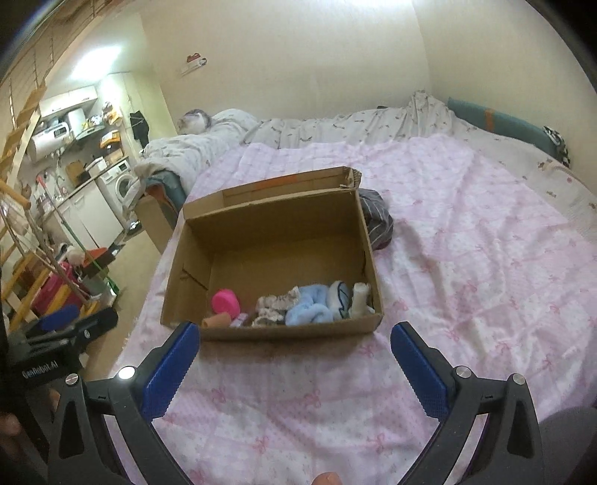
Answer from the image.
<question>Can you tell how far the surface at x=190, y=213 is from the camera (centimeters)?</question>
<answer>37.9 centimeters</answer>
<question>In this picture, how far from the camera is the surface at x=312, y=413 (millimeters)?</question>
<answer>222 millimeters</answer>
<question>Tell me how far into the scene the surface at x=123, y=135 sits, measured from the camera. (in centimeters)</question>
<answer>212.2 centimeters</answer>
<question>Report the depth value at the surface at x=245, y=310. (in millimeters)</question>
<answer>357 millimeters</answer>
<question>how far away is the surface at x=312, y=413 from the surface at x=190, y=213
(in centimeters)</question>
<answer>37.0 centimeters</answer>
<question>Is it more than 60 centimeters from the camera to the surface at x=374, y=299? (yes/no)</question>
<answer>no</answer>
